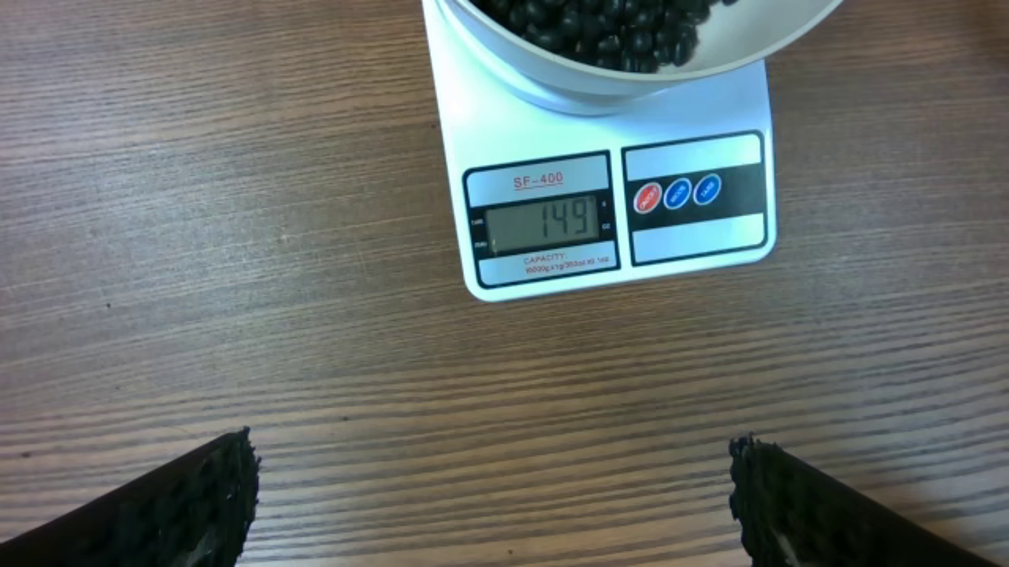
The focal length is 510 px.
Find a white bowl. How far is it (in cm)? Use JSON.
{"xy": [754, 25], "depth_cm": 18.7}
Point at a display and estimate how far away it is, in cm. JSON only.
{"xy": [538, 226], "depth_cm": 23.7}
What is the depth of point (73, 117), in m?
0.240
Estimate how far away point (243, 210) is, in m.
0.247
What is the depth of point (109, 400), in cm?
24.9
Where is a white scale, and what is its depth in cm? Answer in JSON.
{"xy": [610, 197], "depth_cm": 23.7}
